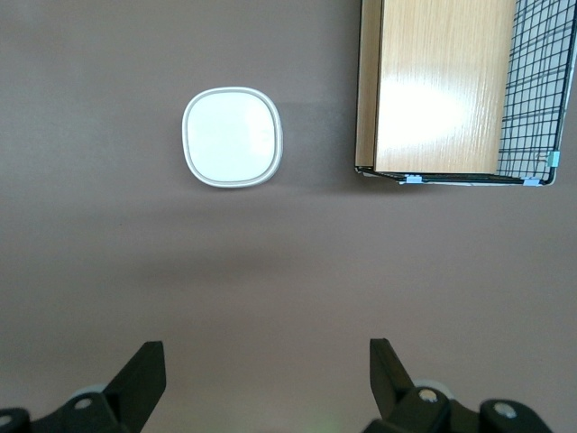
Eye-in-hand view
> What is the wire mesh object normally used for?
Holding or storing things
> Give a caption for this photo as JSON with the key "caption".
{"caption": "A white rounded-square object and a black wire mesh item with wood-look panels on a plain surface, above two black gripper fingers"}
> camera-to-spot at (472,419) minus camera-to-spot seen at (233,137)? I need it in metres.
-0.368 metres.
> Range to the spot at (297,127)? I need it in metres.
0.580 metres.
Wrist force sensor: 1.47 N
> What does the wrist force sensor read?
The wrist force sensor reads 1.47 N.
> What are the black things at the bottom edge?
Gripper fingers
